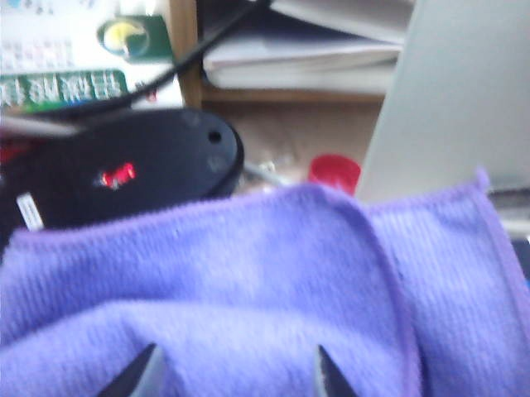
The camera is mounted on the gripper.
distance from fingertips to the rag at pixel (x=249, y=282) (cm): 3.5
